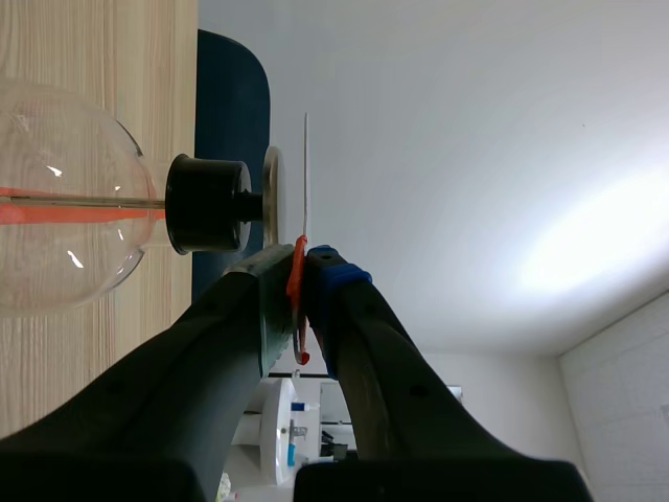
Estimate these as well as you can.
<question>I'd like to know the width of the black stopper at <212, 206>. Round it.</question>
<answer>The black stopper at <212, 206>: about 0.04 m.</answer>
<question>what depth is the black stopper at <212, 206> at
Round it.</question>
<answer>The depth is 0.15 m.</answer>
